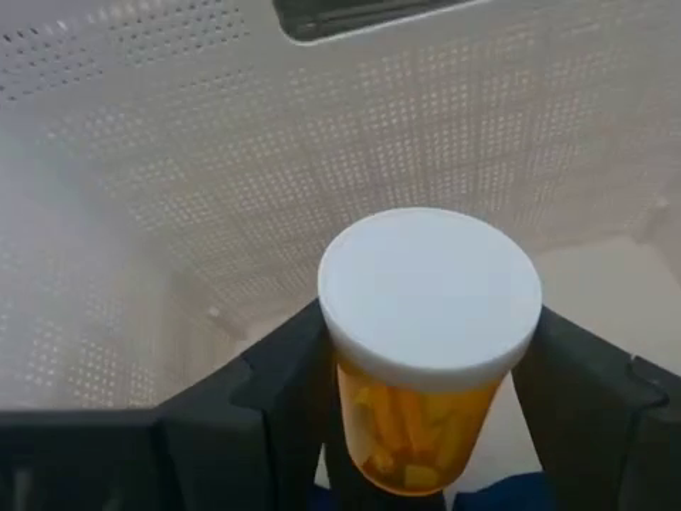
Query: Depth of the orange bottle at (420, 382) from the viewer? Measure in inches. Just the number.
Result: 3.1
Query: What's the depth to the spot at pixel (165, 358)? Measure in inches. Just the number.
Result: 8.6
Query: Which has the larger depth value, the spot at pixel (97, 284) or the spot at pixel (36, 349)?
Result: spot at pixel (97, 284)
Query: What's the depth to the spot at pixel (412, 271)? Measure in inches. Just the number.
Result: 3.7
Query: Distance from the spot at pixel (497, 484) to the orange bottle at (420, 382)? Measure in inches. Just the number.
Result: 6.3
Query: Distance from the spot at pixel (36, 349) to the spot at pixel (4, 389)? Measure in inches. Just the number.
Result: 0.6
Query: How far would I have to move to get from the spot at pixel (97, 284) to the spot at pixel (165, 358) in a straight line? Measure in inches. Just the number.
Result: 2.0
